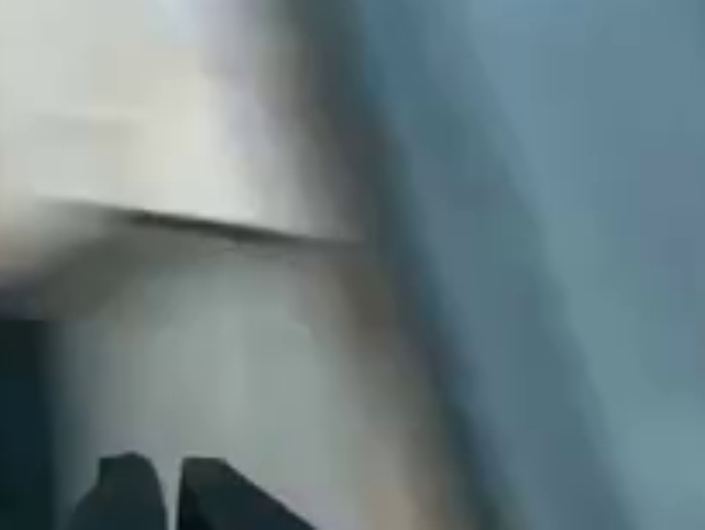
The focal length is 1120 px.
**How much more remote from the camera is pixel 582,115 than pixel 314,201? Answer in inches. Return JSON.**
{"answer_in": 58.6}

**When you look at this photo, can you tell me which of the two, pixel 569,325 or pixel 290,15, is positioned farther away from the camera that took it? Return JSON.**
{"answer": "pixel 569,325"}

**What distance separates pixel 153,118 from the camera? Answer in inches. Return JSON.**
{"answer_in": 13.2}

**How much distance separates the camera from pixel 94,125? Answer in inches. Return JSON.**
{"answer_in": 12.6}

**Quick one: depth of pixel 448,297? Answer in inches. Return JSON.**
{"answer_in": 14.9}

